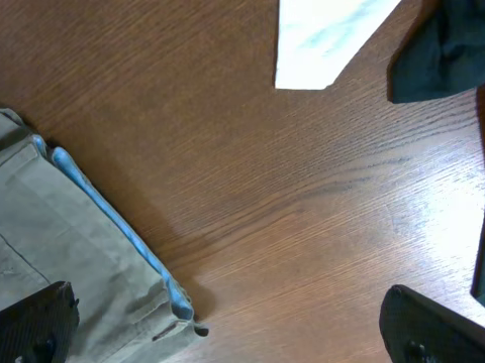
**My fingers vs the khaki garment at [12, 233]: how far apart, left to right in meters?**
Left: 0.214 metres

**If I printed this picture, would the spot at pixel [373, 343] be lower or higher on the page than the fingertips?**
Lower

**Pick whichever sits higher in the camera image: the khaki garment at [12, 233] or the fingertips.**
The khaki garment at [12, 233]

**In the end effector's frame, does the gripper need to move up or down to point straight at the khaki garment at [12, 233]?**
Down

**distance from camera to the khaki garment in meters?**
0.321 metres

